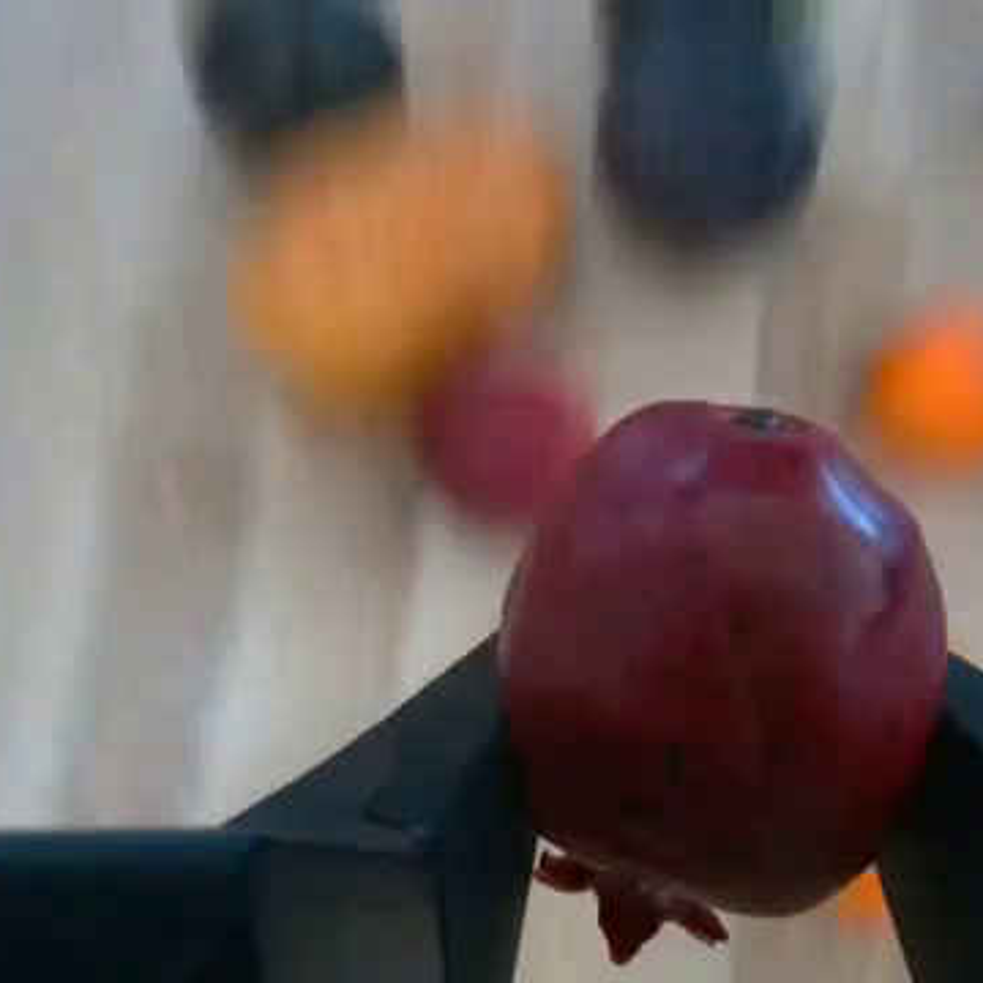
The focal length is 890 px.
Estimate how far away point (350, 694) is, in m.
0.23
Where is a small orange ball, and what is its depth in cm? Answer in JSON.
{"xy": [951, 380], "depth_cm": 24.1}
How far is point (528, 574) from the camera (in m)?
0.09
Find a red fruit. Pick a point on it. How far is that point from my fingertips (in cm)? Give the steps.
Where the fingertips would meet: at (707, 655), depth ≈ 11.0 cm
Red fruit: at (506, 427), depth ≈ 20.9 cm
Ahead = object depth - fingertip depth = 20.9 - 11.0 = 9.9 cm
Right of the fingertips ≈ -3.8 cm
Down from the fingertips ≈ -3.6 cm
Total distance = √(ahead² + right² + down²) = √(9.9² + (-3.8)² + (-3.6)²) = 11.2 cm
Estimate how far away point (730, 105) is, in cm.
21.9
